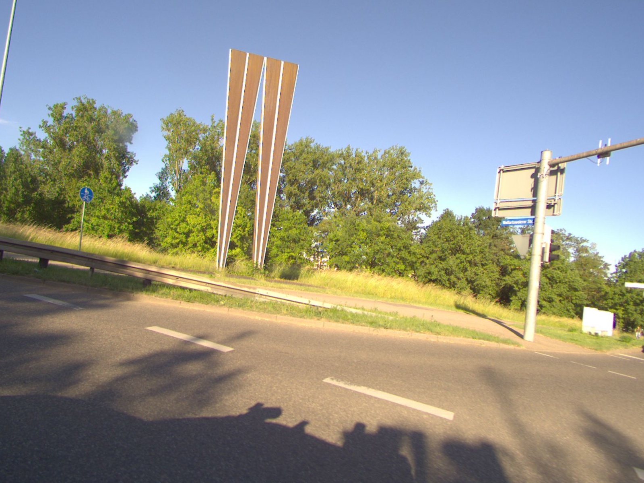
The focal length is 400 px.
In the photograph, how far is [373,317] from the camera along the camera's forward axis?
9.82 m

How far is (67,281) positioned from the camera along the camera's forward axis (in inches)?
323

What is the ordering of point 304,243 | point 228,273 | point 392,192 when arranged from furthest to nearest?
point 392,192 → point 304,243 → point 228,273

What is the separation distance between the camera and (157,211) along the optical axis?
59341 millimetres

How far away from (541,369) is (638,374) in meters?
3.55

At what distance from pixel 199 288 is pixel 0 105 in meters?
8.80

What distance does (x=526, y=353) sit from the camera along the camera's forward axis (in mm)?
9807

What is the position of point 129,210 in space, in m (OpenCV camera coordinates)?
(-27.18, -4.17, 54.46)

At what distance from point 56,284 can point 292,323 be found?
5066 millimetres

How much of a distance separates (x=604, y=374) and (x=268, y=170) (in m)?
17.3

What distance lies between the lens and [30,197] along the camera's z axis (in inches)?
1919

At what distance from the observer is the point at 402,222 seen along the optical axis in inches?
2811

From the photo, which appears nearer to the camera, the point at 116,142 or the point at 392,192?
the point at 116,142

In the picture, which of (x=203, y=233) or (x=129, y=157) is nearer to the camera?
(x=203, y=233)

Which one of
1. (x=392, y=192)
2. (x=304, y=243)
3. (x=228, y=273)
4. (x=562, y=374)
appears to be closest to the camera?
(x=562, y=374)

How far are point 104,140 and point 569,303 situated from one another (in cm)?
7668

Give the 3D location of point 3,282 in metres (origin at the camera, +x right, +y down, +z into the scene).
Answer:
(-6.84, 0.84, 8.13)

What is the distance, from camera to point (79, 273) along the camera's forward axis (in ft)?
34.0

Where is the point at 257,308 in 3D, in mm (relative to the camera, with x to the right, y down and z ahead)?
(-1434, 1436, 8681)

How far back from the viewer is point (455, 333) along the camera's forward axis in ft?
32.3

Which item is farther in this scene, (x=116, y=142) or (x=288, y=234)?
(x=116, y=142)

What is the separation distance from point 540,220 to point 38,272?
13.6m

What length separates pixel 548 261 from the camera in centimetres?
1190
